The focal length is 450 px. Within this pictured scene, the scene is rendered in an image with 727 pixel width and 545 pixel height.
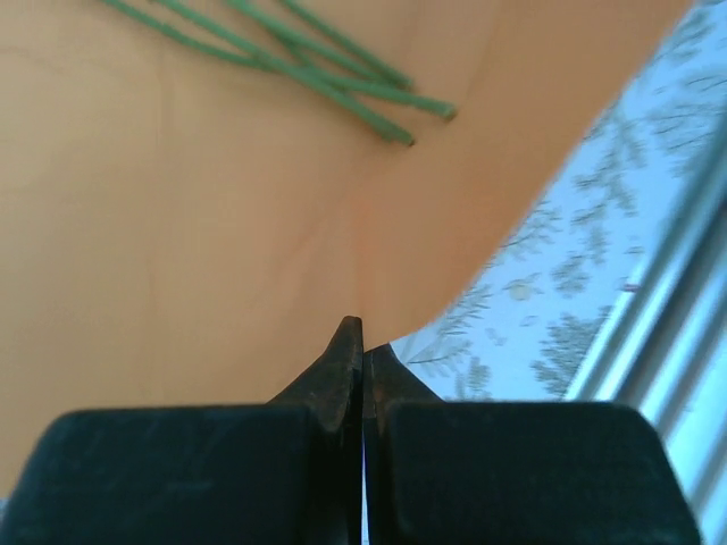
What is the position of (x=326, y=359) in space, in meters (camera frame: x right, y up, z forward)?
(-0.008, -0.021, 0.107)

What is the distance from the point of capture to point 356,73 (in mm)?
218

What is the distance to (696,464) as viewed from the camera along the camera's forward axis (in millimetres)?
209

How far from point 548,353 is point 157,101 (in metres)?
0.23

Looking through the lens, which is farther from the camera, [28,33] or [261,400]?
[28,33]

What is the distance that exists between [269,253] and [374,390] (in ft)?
0.44

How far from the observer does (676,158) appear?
228 millimetres

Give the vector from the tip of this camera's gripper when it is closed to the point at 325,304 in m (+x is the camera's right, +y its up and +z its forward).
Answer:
(-0.016, 0.005, 0.052)

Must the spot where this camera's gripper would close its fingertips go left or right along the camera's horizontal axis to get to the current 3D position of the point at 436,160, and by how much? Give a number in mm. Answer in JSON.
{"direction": "right", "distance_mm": 34}

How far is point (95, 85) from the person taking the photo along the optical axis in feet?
0.72

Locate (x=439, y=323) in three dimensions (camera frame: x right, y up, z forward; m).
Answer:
(0.038, -0.024, 0.213)

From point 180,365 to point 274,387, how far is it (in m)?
0.04

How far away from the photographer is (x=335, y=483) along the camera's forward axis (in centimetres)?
5.1

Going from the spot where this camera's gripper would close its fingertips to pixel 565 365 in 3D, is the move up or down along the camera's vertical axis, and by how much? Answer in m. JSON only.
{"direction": "down", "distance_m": 0.025}

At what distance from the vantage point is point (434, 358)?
0.21 meters

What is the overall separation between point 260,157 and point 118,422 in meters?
0.20

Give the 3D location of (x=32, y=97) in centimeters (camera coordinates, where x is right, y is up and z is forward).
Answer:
(-16.2, 8.7, 21.8)

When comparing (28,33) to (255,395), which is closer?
(255,395)

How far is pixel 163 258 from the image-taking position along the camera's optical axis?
0.21m

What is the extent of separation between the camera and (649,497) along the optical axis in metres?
0.03

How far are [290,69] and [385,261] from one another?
10.7 cm

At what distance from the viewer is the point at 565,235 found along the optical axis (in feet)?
0.72

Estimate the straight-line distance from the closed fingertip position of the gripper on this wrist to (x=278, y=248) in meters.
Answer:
0.08
